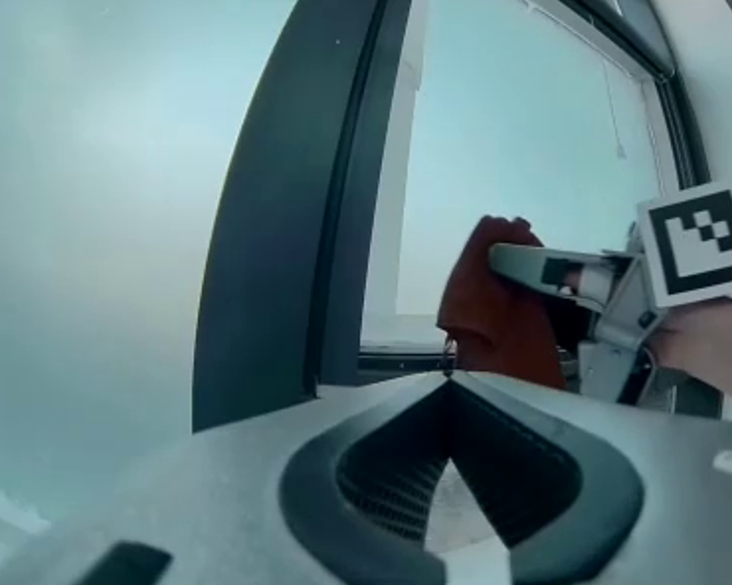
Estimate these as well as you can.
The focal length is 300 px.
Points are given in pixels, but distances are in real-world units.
Compute the norm of the vector from the spot at pixel x=485, y=279 to the spot at pixel x=222, y=400. Round it. Tell me briefly.
About 21 cm, straight-line.
Could you figure out which of the spot at pixel x=638, y=293 and the spot at pixel x=183, y=263 is farther away? Answer in a sentence.
The more distant is the spot at pixel x=183, y=263.
i need the depth for the spot at pixel x=222, y=400
Round it. Tell me briefly.
Close to 21 cm.
Estimate the extra distance from the camera to the spot at pixel x=485, y=279 compared with the spot at pixel x=270, y=433. Round it. Tell me briefly.
15 cm farther.
Give the depth of the spot at pixel x=181, y=54 relative to the camera. Round it. Tell me briefly.
Roughly 27 cm from the viewpoint.
What's the depth to the spot at pixel x=206, y=447? Round it. Tell me briefly.
7 cm from the camera.
